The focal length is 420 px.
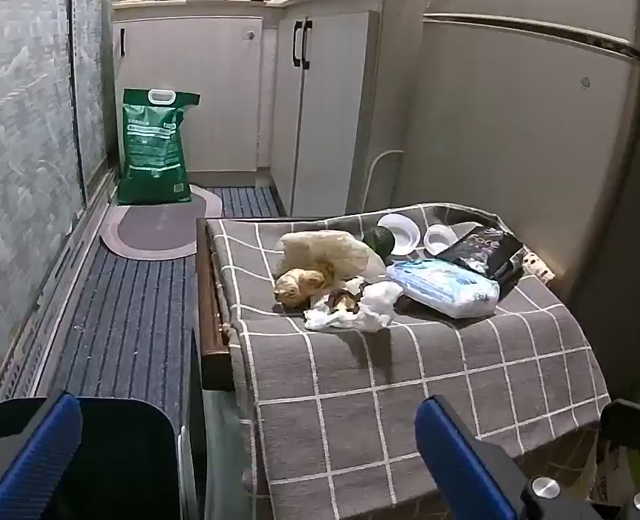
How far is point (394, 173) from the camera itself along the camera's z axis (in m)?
0.73

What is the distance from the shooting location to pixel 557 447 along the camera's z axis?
25.6 centimetres

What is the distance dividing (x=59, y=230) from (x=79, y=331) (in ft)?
0.81

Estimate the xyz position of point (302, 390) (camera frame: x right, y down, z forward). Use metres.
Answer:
(-0.008, 0.067, 0.209)

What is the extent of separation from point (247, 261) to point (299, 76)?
0.92m

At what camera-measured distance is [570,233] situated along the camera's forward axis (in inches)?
13.81

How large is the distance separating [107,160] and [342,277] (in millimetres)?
1439

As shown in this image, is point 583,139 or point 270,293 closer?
point 270,293

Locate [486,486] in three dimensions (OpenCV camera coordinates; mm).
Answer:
(38, 46, 75)

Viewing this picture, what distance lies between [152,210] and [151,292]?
1.584 ft

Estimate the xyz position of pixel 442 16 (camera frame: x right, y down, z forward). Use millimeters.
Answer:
(191, -348, 515)

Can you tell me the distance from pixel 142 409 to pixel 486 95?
520 millimetres

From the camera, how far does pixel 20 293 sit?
61.6cm

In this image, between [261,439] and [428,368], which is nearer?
[261,439]

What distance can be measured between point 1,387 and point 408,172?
2.472ft

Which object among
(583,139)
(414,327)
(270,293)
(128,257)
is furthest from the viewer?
(128,257)

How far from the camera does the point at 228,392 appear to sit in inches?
8.88

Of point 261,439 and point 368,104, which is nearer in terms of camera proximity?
point 261,439

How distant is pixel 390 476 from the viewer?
19.9cm

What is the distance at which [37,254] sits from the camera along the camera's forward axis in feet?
2.31

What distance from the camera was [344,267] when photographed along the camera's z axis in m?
0.28

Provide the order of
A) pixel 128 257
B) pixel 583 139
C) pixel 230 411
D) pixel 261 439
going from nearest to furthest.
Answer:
pixel 261 439 < pixel 230 411 < pixel 583 139 < pixel 128 257

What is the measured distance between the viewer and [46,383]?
65.8 cm
